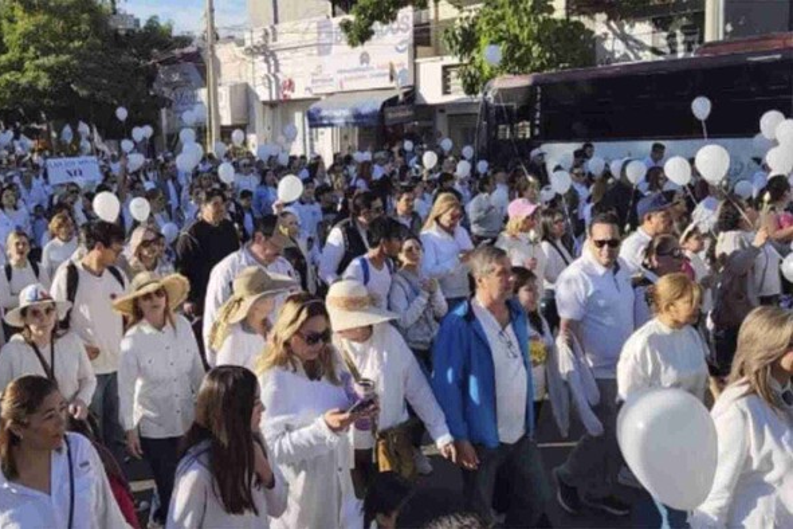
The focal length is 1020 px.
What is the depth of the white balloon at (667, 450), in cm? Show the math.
Edges: (670, 387), (670, 508)
True size ≈ 33.5 cm
Apparent size = 508 − 387 = 121 px
Depth = focal length × true size / apparent size = 1020 × 33.5 / 121 = 282.4 cm
